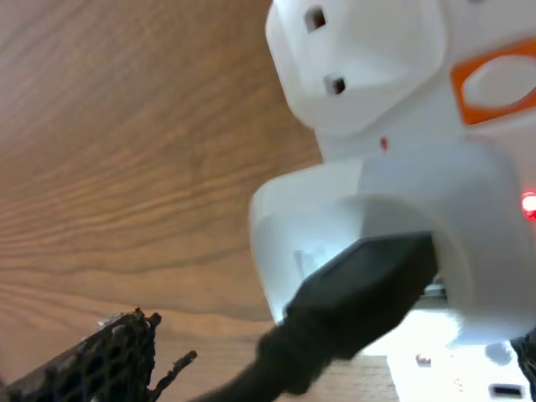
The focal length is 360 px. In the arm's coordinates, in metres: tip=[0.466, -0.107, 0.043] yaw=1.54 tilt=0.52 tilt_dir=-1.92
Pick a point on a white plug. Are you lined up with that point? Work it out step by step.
White plug: at (359, 50)
Where the gripper would land: (386, 255)
Offset right in the picture: about 0.000 m
Offset up in the picture: about 0.071 m
Picture right, in the arm's axes = (cos(yaw), sin(yaw)) = (cos(1.54), sin(1.54)) = (0.031, 1.000)
Picture up, in the arm's axes = (-sin(yaw), cos(yaw)) = (-1.000, 0.031)
Move = offset right * picture right + offset up * picture up = 0.000 * (0.031, 1.000) + 0.071 * (-1.000, 0.031) = (-0.071, 0.002) m
Goal = tip + move = (0.466, -0.107) + (-0.071, 0.002) = (0.395, -0.105) m
Distance to move = sqrt((-0.071)^2 + 0.002^2) = 0.071 m
Lined up (within 0.02 m)? 0.071 >= 0.02, so no
